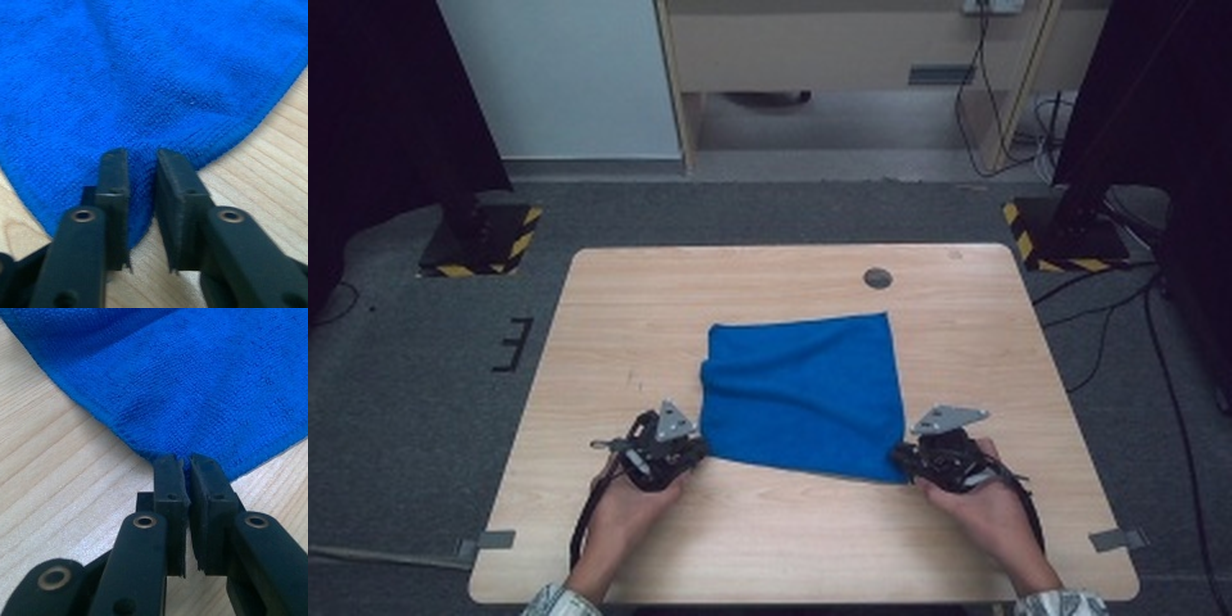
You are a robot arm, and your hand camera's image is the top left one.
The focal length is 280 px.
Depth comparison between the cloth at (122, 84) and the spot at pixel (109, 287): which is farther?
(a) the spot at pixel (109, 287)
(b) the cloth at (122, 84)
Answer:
(b) the cloth at (122, 84)
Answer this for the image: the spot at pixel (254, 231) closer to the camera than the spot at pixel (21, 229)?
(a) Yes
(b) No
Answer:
(a) Yes
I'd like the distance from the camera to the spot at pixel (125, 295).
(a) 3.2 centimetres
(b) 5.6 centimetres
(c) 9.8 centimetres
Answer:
(c) 9.8 centimetres
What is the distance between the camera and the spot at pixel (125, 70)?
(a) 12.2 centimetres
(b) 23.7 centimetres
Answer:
(a) 12.2 centimetres
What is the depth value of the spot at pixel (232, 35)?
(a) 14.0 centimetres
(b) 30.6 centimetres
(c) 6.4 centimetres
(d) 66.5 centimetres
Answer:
(a) 14.0 centimetres
